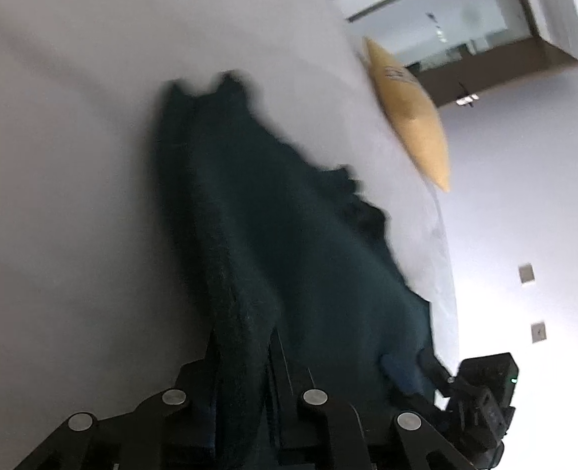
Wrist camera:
- Tell me the distance between the camera and the surface at <406, 132>. [m] Format: JSON
- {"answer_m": 0.707}
- How far is the surface at <215, 84> from me, looking through this camera, in m? Format: JSON
- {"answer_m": 0.189}
- How far does the camera sit from the surface at <482, 218>, in m? Format: JSON
- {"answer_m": 1.589}
- Find the depth of the surface at <40, 286>. [m] Format: JSON
- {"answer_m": 0.080}
- How far does the camera sit from the surface at <282, 240>, in m? Format: JSON
- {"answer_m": 0.176}
- Compare the depth of the surface at <130, 271> and the surface at <96, 365>; which is closer to the camera? Format: JSON
- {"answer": "surface at <96, 365>"}
- Next, the distance between the surface at <130, 271> and the surface at <282, 240>. [m] Format: JSON
- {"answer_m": 0.089}
- how far is the surface at <40, 286> from the surface at <406, 132> in real life
[m] Format: JSON
- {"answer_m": 0.789}
